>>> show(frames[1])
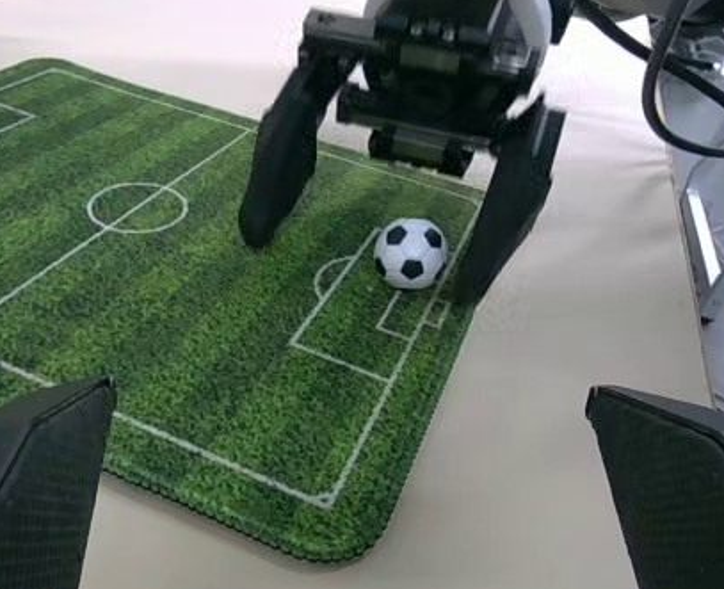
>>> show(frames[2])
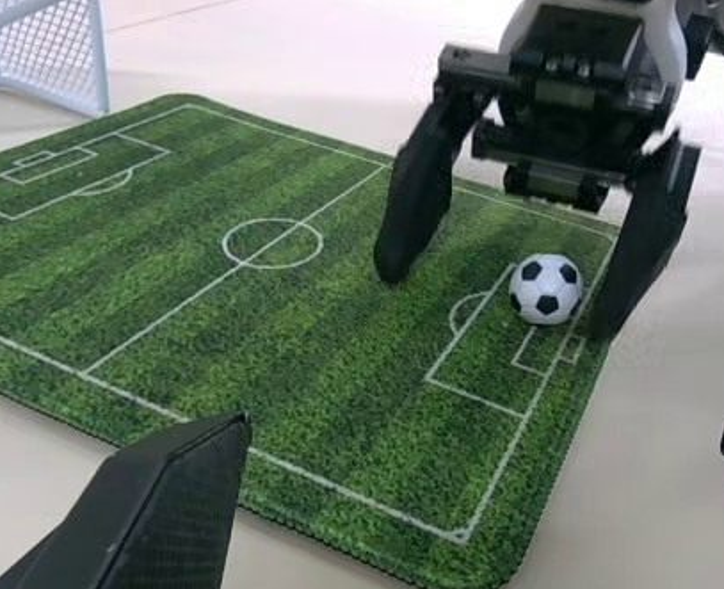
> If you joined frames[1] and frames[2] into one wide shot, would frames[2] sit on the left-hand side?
yes
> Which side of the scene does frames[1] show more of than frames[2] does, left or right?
right
